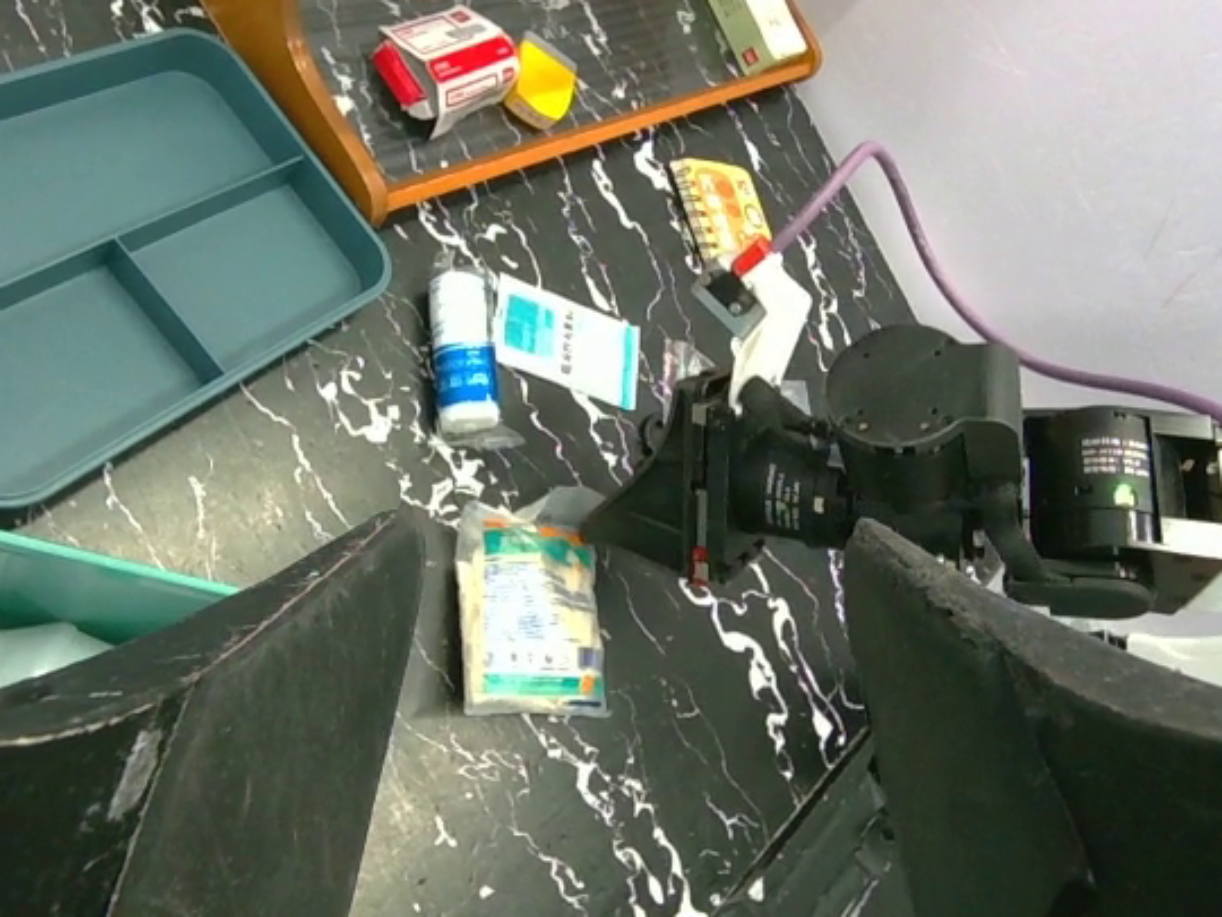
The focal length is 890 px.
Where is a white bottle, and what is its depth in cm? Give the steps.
Pixel: (460, 300)
Opposite edges: (458, 262), (469, 436)
Size in the image = sqrt((469 - 458)^2 + (436 - 262)^2) = 174 px
True size ≈ 9.6 cm
Depth = focal length * true size / size in the image = 890 * 9.6 / 174 = 49.1 cm
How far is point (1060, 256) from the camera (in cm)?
75.0
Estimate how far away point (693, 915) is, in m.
0.470
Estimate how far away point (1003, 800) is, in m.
0.083
